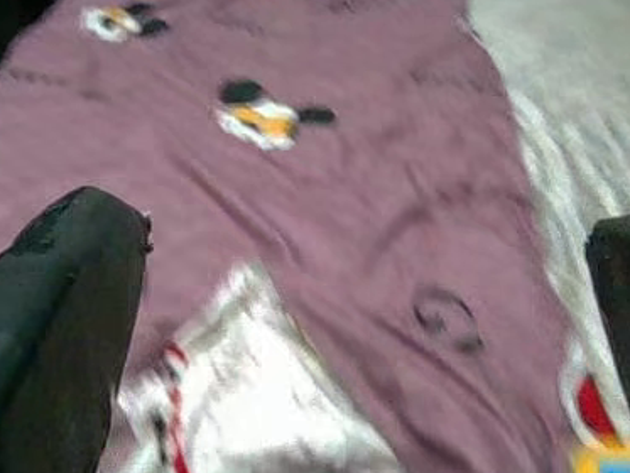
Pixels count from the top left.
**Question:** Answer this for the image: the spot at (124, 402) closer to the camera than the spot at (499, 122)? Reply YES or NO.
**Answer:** YES

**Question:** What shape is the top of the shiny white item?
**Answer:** It comes to a point, like a corner.

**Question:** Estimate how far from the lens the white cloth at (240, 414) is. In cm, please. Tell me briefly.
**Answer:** Looks like 41cm.

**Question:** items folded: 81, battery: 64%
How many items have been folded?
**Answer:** 81 items

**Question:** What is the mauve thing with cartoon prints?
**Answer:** It is a piece of fabric.

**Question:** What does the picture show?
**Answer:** A gripper's two dark fingers are over a mauve cloth with cartoon prints, with a shiny white item at the bottom and a pale textured fabric on the right.

